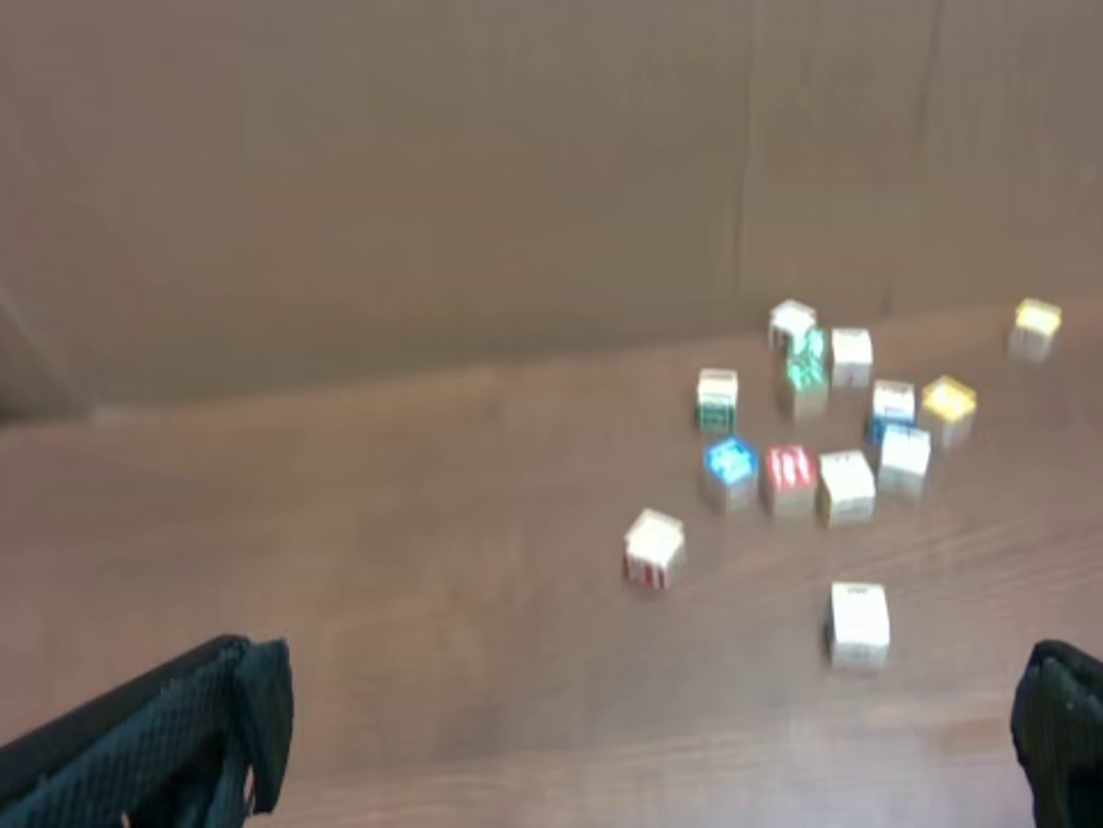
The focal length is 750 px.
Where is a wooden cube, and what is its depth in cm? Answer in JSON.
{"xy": [653, 539], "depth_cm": 48.5}
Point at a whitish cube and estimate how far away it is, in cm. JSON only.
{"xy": [858, 599], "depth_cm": 44.2}
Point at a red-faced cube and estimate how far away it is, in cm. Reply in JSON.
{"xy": [791, 481], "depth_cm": 51.9}
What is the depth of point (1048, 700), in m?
0.09
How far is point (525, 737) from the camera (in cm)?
42.1
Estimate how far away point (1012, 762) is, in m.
0.39
